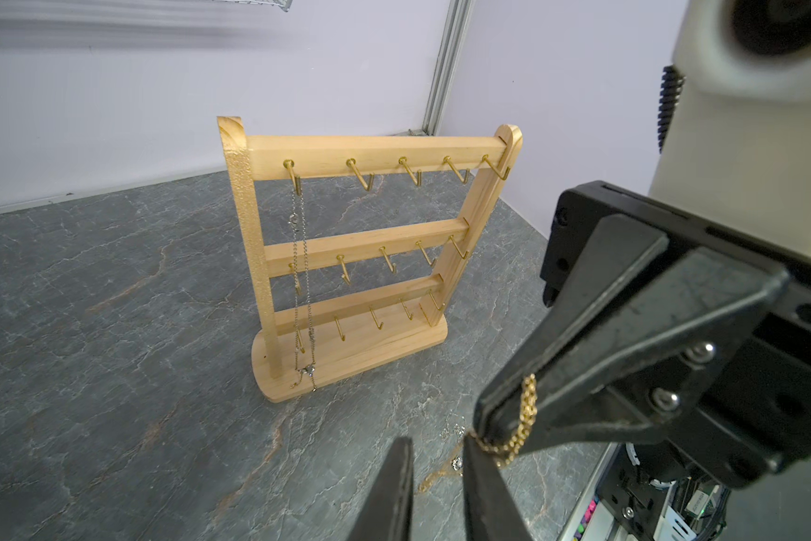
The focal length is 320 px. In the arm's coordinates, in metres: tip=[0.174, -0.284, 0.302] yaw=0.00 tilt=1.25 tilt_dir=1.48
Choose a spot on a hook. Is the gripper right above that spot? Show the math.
Hook: at (352, 162)
Going straight down, the gripper lands at: (433, 452)
Gap right in the picture ≈ -0.053 m
Gap up in the picture ≈ 0.174 m
Picture right, in the arm's axes = (cos(yaw), sin(yaw)) = (cos(0.00), sin(0.00)) = (1.000, 0.000)
Picture up, in the arm's axes = (-sin(yaw), cos(yaw)) = (0.000, 1.000)
Move = gap right × picture right + gap up × picture up = -0.053 × (1.000, 0.000) + 0.174 × (0.000, 1.000) = (-0.053, 0.174) m
New position = tip + move = (0.174, -0.284) + (-0.053, 0.174) = (0.121, -0.110) m
Length of the move = √((-0.053)² + 0.174²) = 0.182 m
Lined up (within 0.02 m)? 0.182 ≥ 0.02, so no
